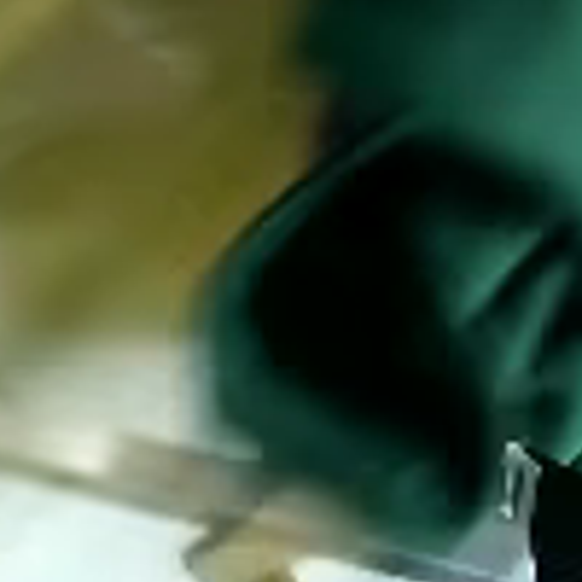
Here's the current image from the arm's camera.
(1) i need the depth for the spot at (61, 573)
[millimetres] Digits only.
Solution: 258
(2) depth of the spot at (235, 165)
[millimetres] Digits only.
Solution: 244
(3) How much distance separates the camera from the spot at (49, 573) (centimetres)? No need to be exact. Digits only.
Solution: 26
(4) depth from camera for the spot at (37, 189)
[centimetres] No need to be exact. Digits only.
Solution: 21
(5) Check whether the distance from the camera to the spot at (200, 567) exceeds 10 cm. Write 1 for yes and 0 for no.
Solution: 1
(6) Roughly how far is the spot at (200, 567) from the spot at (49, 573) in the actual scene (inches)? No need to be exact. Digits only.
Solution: 2
